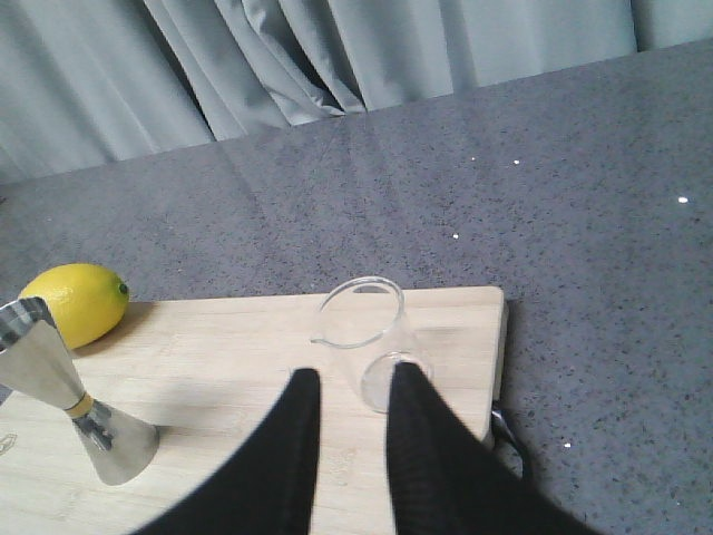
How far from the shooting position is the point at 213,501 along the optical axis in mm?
68

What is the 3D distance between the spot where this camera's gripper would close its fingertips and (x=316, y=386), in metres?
0.02

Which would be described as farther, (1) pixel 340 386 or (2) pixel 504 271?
(2) pixel 504 271

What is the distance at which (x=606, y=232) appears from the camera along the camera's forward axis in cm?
37.1

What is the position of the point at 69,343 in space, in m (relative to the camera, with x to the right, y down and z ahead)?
(-0.222, 0.067, 0.419)

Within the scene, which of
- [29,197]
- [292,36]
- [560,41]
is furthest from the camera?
[29,197]

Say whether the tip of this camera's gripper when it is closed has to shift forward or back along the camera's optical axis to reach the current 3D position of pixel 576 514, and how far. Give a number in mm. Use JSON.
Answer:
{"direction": "forward", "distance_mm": 127}

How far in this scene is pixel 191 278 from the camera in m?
0.51

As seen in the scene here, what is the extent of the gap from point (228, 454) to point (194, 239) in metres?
0.30

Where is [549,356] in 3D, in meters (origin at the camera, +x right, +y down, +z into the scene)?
(0.107, 0.057, 0.311)

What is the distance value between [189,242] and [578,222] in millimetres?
374

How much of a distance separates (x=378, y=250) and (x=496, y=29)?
11.87 inches

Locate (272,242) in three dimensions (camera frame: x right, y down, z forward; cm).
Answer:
(-8.2, -1.2, 50.8)

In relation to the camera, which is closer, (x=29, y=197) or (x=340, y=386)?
(x=340, y=386)

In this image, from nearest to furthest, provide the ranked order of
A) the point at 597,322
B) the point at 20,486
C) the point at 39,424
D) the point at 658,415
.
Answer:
the point at 658,415, the point at 597,322, the point at 20,486, the point at 39,424

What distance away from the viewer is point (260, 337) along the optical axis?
0.38 m

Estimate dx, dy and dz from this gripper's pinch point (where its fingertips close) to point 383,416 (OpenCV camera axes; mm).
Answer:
(12, 55, 180)

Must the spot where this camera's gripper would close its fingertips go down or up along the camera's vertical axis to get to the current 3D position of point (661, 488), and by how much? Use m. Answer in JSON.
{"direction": "down", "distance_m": 0.070}

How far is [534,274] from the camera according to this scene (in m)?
0.36

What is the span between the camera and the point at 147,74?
28.04 inches

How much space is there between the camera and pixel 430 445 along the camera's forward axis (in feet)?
0.27

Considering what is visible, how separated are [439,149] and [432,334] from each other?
0.26m

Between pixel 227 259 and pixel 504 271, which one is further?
pixel 227 259

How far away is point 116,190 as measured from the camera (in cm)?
74.9

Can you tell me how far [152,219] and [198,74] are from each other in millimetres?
198

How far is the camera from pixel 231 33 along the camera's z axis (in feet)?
2.16

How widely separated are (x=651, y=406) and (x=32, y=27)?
2.782 ft
